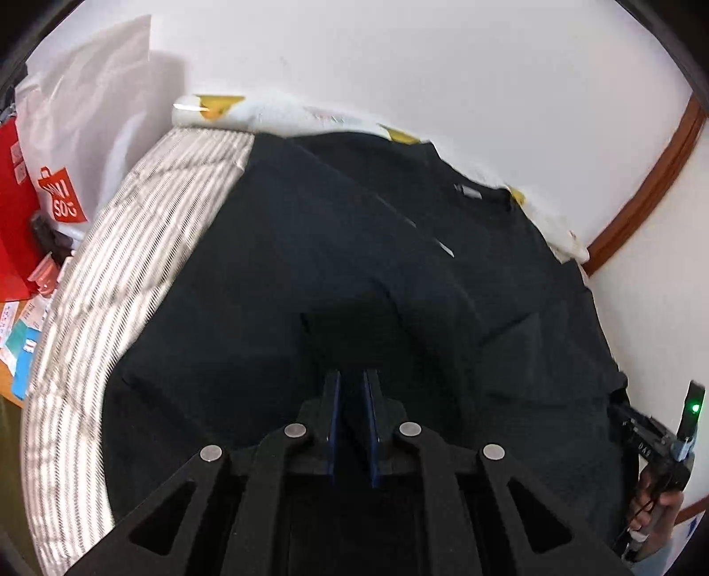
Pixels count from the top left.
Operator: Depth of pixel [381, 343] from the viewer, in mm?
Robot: 152 mm.
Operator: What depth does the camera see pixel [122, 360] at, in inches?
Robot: 3.4 in.
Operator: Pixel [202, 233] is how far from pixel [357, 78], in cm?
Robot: 27.4 cm.
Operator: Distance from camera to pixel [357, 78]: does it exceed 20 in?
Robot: No.
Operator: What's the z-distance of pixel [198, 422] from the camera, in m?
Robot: 0.098 m.
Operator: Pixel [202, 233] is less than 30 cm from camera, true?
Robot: Yes.
